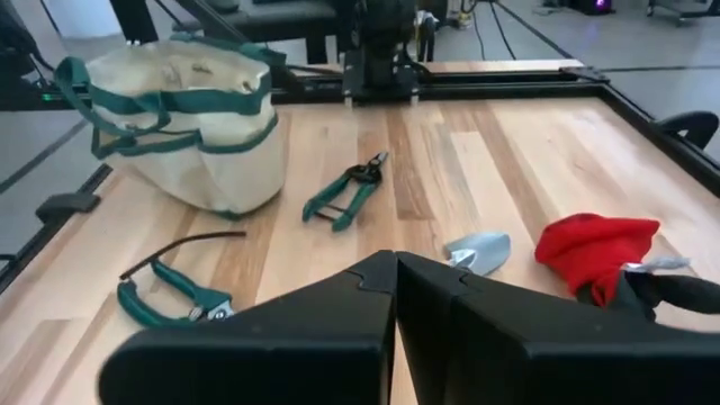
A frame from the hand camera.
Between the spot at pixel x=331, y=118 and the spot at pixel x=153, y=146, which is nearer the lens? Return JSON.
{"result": "spot at pixel x=153, y=146"}

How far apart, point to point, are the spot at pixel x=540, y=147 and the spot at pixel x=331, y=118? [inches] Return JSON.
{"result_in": 11.9}

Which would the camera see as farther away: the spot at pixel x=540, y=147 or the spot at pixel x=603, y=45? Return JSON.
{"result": "spot at pixel x=603, y=45"}

